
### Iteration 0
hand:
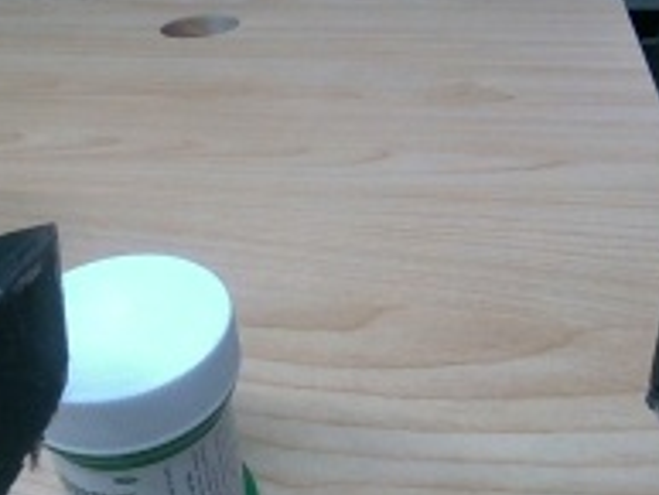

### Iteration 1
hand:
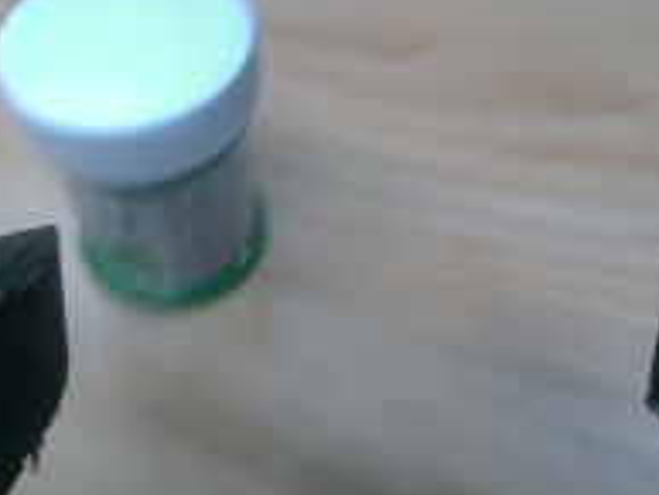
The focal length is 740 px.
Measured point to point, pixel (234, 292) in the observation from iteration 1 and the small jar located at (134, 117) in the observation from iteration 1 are five centimetres apart.
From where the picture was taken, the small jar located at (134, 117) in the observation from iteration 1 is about eleven centimetres away.
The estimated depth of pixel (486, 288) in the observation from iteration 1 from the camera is fifteen centimetres.
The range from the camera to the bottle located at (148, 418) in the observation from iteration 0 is twelve centimetres.
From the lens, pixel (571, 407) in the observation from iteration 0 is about eighteen centimetres away.
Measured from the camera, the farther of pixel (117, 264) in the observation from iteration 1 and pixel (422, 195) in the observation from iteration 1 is pixel (422, 195) in the observation from iteration 1.
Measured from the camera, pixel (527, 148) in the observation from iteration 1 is seventeen centimetres away.
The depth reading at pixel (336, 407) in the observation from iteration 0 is eighteen centimetres.
